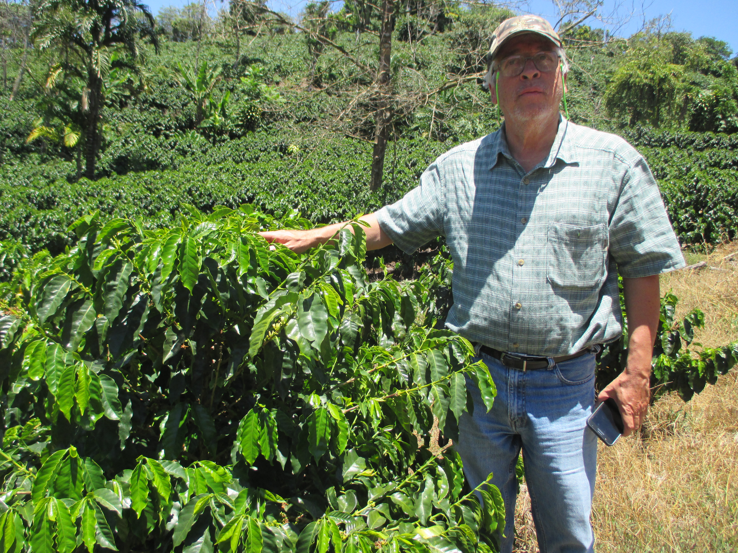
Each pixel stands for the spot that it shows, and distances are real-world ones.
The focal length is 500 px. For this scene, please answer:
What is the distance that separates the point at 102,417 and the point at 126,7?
19.9 meters

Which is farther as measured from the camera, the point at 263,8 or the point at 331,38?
the point at 331,38

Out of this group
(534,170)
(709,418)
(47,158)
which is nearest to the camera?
(534,170)

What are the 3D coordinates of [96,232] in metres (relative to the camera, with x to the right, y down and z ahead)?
(-0.74, -0.12, 1.37)

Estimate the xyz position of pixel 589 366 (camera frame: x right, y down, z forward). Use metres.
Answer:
(0.81, 0.34, 1.87)

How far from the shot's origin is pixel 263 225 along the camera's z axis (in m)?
2.17

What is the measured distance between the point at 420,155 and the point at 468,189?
14.9 meters

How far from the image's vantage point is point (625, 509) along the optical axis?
8.75ft

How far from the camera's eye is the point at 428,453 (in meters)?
1.85

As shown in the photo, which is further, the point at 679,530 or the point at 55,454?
the point at 679,530

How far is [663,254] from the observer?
168 centimetres

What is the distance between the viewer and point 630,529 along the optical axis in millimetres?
2539

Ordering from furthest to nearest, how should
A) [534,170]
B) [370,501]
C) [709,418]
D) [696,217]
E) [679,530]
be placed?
1. [696,217]
2. [709,418]
3. [679,530]
4. [534,170]
5. [370,501]

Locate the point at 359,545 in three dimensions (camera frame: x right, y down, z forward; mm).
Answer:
(-23, 675, 1267)

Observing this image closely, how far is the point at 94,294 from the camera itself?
1.38 meters

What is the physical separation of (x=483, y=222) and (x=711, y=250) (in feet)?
32.8

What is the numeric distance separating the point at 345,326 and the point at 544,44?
4.02ft

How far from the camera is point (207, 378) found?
67.0 inches

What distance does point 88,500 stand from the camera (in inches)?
46.8

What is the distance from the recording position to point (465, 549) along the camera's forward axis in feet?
4.63

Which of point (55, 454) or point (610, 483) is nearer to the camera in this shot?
point (55, 454)

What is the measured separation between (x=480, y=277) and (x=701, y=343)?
158 inches

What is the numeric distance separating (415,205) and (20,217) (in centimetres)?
1056
